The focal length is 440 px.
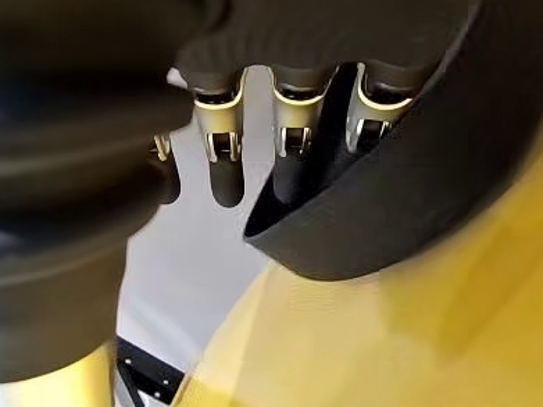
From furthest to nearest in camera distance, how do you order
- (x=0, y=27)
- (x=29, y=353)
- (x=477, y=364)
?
1. (x=477, y=364)
2. (x=29, y=353)
3. (x=0, y=27)

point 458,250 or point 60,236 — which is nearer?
point 60,236

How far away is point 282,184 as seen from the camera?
18.9cm

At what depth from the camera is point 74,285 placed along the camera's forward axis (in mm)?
65

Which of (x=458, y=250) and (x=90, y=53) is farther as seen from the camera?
(x=458, y=250)

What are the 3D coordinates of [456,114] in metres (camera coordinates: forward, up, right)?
(0.146, 0.027, 0.059)

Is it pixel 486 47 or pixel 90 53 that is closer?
pixel 90 53

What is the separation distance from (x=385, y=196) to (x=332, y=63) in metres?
0.077

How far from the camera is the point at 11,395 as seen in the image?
7.1 centimetres

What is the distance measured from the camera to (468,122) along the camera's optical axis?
0.149 metres

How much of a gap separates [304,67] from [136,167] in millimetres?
41

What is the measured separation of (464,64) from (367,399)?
0.393 ft

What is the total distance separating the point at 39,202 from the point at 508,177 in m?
0.158

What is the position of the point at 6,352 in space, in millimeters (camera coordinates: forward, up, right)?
(66, -23, -41)

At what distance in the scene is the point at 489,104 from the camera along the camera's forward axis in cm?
15.0

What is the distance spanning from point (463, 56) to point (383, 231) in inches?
2.46

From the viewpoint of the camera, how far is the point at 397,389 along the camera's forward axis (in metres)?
0.152

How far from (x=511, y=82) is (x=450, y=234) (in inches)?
2.16

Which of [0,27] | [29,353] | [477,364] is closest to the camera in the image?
[0,27]

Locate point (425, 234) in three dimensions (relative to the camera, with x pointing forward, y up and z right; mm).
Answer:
(167, -12, 59)

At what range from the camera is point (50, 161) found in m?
0.053

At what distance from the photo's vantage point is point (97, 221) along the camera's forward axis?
6.2 centimetres

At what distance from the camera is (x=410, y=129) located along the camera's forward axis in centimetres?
14.5
